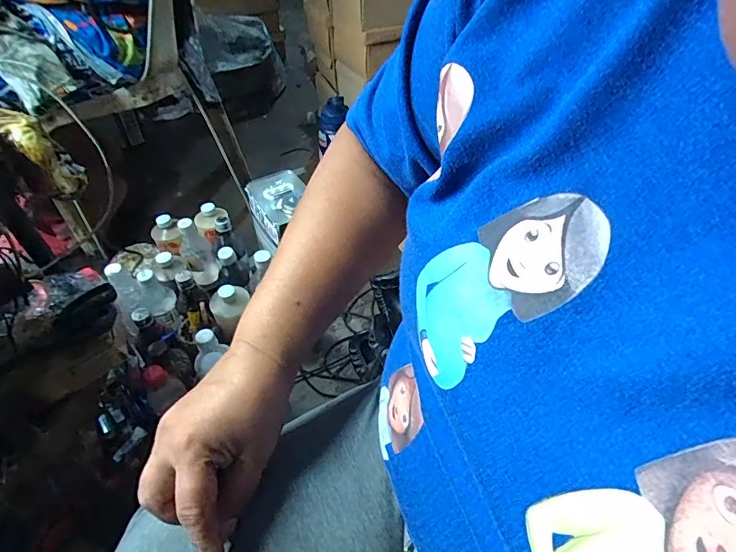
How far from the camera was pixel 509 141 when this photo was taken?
7.14 inches

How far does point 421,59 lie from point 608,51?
0.120 metres

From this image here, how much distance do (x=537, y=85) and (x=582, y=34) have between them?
0.069ft

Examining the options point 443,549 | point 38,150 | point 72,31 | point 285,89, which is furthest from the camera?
point 285,89

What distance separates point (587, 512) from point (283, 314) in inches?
8.61

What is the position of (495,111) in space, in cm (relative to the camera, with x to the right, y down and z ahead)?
(5.1, -6.6, 18.1)

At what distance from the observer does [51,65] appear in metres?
0.697

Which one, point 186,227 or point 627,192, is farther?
point 186,227

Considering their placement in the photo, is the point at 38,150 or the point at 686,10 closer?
the point at 686,10

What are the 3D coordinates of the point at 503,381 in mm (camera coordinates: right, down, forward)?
(48, 37, 158)

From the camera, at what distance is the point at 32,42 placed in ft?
2.263

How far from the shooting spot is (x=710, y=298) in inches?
4.86

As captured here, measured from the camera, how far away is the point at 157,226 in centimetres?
93.2

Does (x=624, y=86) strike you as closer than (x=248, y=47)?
Yes

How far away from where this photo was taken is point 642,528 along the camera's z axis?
0.117 metres

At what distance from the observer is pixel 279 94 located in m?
1.661

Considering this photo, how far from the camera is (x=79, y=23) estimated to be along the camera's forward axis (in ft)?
2.381

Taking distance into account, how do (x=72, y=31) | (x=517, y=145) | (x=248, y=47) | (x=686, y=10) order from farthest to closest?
(x=248, y=47) → (x=72, y=31) → (x=517, y=145) → (x=686, y=10)

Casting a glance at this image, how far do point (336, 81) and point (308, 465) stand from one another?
1097 mm

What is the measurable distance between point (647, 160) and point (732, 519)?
0.102m

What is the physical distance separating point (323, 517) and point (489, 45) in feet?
0.959

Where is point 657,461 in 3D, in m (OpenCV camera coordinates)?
(0.077, 0.049, 0.121)

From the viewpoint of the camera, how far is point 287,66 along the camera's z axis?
193.3 cm
